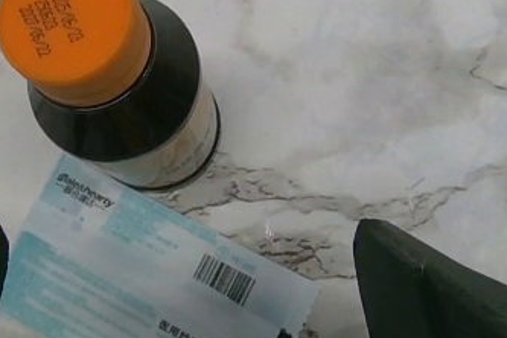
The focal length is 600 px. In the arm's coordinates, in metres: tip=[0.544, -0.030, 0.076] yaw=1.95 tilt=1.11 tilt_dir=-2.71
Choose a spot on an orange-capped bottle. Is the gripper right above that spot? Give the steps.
Orange-capped bottle: pixel (107, 60)
Spot straight below the gripper: (204, 250)
Error right in the image ≈ -0.008 m
Error up in the image ≈ 0.029 m
Image right, in the arm's axes = (cos(yaw), sin(yaw)) = (cos(1.95), sin(1.95)) = (-0.370, 0.929)
Image up, in the arm's axes = (-sin(yaw), cos(yaw)) = (-0.929, -0.370)
Move = error right × image right + error up × image up = -0.008 × (-0.370, 0.929) + 0.029 × (-0.929, -0.370) = (-0.024, -0.018) m
Goal = tip + move = (0.544, -0.030) + (-0.024, -0.018) = (0.520, -0.048) m
Length of the move = √((-0.024)² + (-0.018)²) = 0.030 m
Lined up (within 0.02 m)? 0.030 ≥ 0.02, so no
